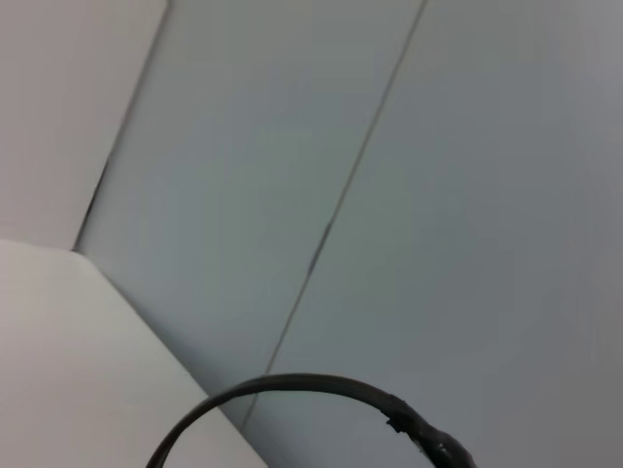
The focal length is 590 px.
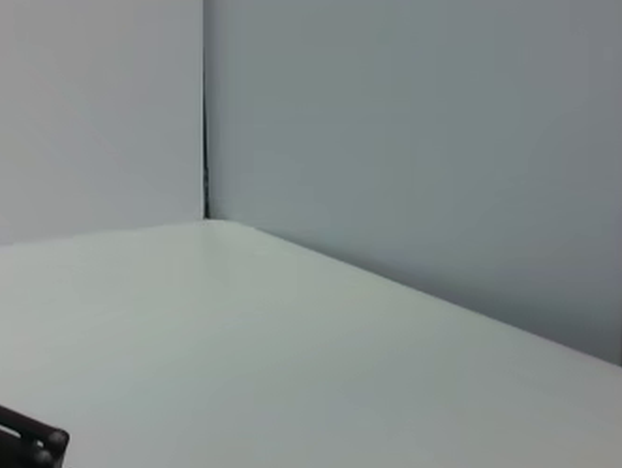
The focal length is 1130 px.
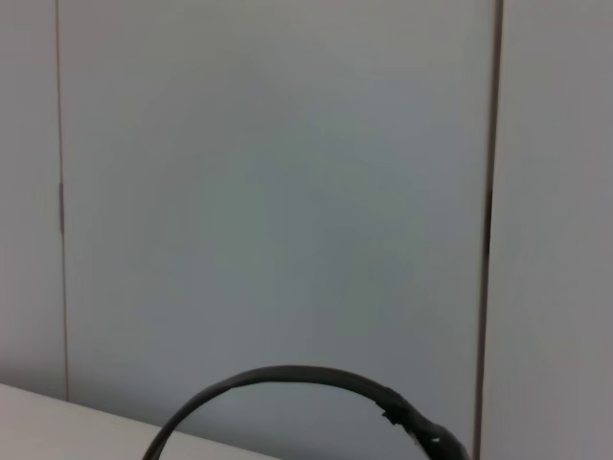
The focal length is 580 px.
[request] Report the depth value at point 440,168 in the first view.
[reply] 17.9 inches
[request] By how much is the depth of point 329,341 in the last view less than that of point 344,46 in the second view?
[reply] 11.9 inches
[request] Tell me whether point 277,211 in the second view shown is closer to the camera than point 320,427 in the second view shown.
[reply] No
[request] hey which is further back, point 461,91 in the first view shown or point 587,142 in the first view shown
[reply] Point 461,91 in the first view shown
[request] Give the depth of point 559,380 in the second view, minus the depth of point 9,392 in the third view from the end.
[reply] 4.6 inches
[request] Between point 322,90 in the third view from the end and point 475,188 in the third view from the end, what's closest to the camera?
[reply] Point 475,188 in the third view from the end
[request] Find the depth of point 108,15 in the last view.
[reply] 19.4 inches
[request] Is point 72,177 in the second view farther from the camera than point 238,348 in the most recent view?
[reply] Yes
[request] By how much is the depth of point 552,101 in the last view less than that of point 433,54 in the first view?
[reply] 5.2 inches
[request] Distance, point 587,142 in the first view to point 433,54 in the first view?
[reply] 6.0 inches
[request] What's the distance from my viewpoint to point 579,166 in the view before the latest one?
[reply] 24.0 inches
